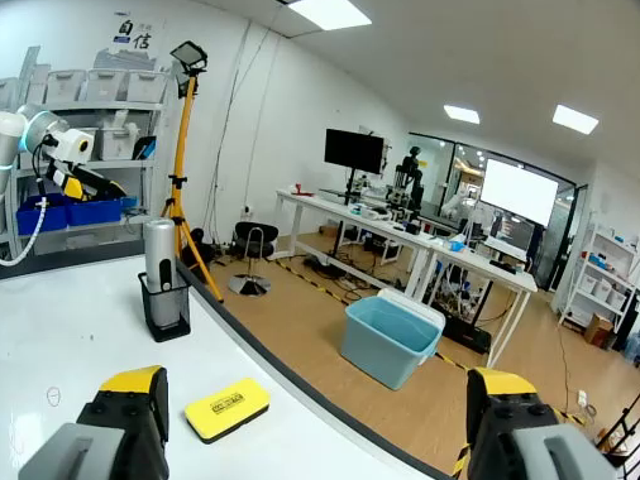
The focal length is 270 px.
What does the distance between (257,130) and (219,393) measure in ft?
9.57

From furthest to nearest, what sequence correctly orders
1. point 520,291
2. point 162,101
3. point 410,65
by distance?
1. point 410,65
2. point 162,101
3. point 520,291

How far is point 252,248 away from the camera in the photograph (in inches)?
72.58

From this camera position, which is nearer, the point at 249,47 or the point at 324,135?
the point at 249,47

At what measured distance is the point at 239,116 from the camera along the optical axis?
8.298 feet

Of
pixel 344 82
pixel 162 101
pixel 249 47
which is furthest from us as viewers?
pixel 344 82

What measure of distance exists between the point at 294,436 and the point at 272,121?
310.8 centimetres

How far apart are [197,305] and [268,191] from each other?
109.66 inches

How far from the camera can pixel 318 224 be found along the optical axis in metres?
4.10

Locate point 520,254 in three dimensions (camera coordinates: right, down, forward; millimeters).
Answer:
(1459, 79, 1539)

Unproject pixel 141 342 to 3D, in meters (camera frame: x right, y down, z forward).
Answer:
(-0.298, 0.166, 0.346)

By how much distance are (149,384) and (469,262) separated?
1.74 m

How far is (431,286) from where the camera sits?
254.0cm

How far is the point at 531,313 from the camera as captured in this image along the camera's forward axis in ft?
8.76

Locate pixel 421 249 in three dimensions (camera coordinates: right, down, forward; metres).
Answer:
(0.679, 0.057, 1.691)

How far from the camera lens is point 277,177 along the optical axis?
3.20 meters

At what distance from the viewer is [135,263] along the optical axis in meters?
0.58

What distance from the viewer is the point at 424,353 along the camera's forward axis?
1204 millimetres

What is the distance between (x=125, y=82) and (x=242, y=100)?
141.0 cm

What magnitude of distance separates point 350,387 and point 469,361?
1.01 metres

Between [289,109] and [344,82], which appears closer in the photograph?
[289,109]

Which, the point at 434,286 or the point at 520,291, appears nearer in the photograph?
the point at 520,291

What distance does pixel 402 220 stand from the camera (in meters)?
2.37
